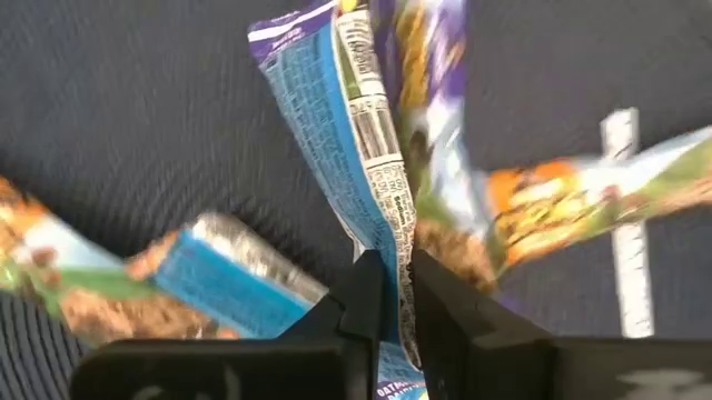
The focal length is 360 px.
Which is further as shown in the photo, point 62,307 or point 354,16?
point 62,307

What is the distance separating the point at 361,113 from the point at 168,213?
0.101 meters

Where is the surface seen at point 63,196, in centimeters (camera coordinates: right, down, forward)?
(-12.2, -0.3, 14.8)

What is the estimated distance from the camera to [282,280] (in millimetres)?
130

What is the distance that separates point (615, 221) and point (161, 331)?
0.173 m

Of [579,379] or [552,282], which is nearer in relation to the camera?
[579,379]

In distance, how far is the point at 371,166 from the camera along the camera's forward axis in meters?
0.095

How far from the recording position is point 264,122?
14.6 centimetres

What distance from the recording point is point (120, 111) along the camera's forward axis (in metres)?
0.145

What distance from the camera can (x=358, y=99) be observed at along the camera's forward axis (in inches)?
3.74

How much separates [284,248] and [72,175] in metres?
0.092

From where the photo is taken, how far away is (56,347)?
0.509ft

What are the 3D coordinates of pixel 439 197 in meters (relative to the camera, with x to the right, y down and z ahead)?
(0.029, -0.002, 0.124)

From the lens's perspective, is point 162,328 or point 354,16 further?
point 162,328

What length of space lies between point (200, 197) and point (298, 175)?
4.2 cm

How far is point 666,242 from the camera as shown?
0.153 m

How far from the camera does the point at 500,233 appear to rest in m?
0.135

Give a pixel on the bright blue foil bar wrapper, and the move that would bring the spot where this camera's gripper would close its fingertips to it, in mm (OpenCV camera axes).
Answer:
(354,146), offset (-11, -33, -15)
